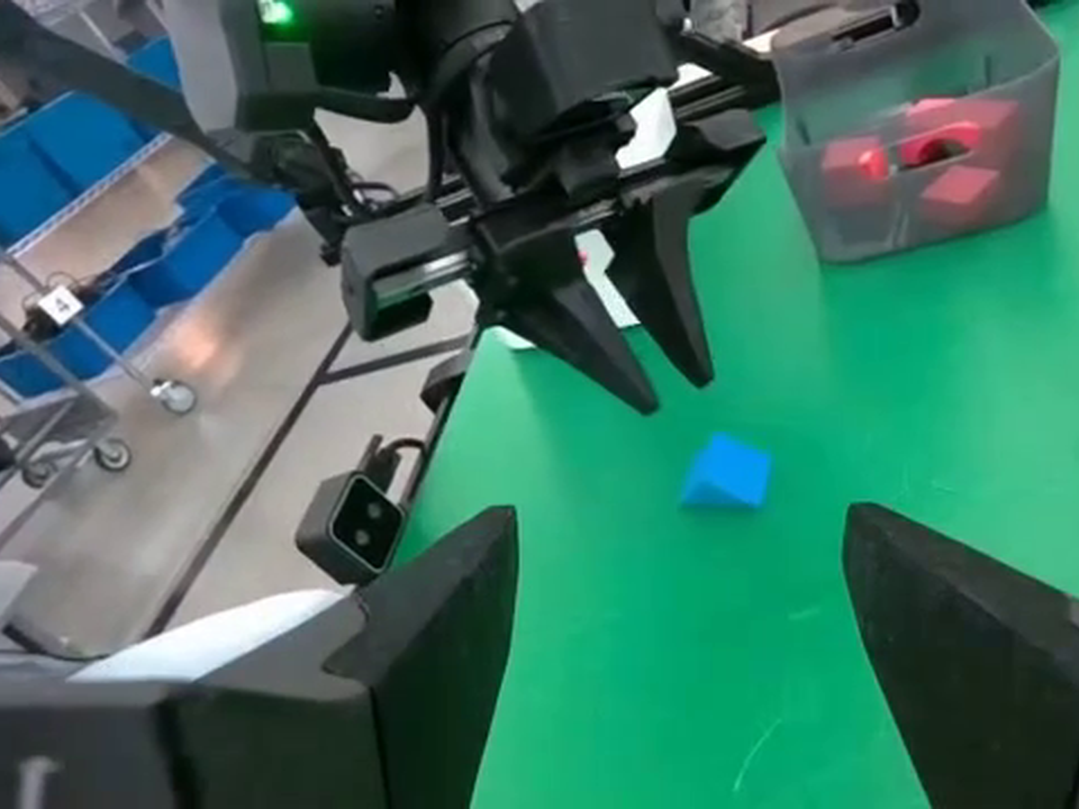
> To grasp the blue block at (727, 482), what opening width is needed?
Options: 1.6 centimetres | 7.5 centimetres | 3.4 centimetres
3.4 centimetres
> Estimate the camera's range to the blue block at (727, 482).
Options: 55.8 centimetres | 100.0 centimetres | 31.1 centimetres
31.1 centimetres
